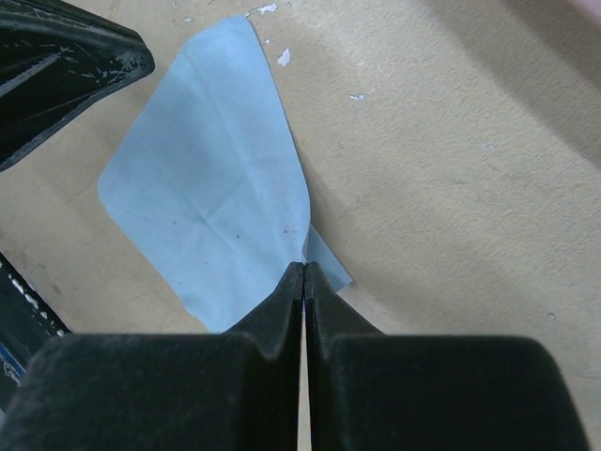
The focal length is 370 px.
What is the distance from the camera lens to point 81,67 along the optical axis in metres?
0.136

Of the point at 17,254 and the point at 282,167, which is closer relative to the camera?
the point at 282,167

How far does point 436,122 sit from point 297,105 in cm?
5.9

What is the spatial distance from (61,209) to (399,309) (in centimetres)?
21.3

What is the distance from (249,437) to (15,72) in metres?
0.145

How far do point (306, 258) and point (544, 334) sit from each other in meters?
0.103

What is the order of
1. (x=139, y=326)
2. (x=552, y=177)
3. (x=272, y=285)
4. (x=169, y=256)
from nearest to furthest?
(x=552, y=177)
(x=272, y=285)
(x=169, y=256)
(x=139, y=326)

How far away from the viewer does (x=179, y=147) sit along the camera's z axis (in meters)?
0.189

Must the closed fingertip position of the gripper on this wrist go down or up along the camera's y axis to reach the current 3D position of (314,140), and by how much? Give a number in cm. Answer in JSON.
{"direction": "up", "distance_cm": 5.6}

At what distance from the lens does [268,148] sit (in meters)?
0.172

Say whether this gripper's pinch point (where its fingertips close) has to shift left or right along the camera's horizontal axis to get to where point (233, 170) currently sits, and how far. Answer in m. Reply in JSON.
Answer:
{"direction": "left", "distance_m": 0.035}

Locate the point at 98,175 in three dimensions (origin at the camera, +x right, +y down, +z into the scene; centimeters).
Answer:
(-12.2, -3.2, 21.3)

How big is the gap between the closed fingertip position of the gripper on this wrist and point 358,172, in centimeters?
4.8

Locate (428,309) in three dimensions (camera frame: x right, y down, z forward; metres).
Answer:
(0.054, 0.035, 0.161)

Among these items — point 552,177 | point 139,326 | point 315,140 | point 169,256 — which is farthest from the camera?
point 139,326

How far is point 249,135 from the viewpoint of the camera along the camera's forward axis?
0.174 meters

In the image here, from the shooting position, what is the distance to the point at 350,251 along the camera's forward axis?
6.63 inches

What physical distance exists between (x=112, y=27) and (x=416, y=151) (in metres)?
0.129

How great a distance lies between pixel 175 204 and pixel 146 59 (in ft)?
0.238

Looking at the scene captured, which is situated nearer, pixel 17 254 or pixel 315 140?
pixel 315 140

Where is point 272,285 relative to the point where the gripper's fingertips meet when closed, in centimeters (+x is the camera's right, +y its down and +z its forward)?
(-1.6, 1.2, 3.7)

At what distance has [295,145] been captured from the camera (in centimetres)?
16.7

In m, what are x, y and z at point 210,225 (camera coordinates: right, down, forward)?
(-0.050, -0.002, 0.192)

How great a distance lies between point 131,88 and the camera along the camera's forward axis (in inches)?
7.57

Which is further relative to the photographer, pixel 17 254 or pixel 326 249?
pixel 17 254

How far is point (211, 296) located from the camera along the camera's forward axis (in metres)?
0.202

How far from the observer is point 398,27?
0.142 metres
